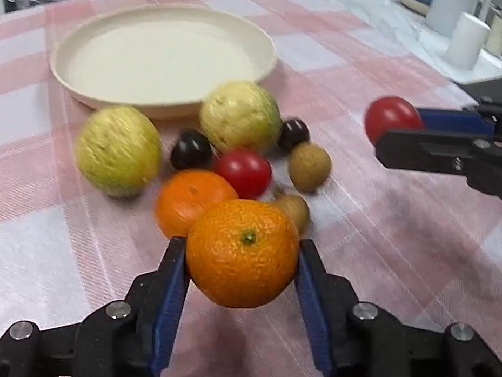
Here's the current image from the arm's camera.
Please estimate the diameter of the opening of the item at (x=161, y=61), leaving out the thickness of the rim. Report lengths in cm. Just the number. 19.0
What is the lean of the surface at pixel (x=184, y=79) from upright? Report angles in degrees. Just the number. 89
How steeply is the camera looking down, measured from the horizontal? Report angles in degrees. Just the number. 49
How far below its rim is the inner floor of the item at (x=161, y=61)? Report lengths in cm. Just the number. 2.4
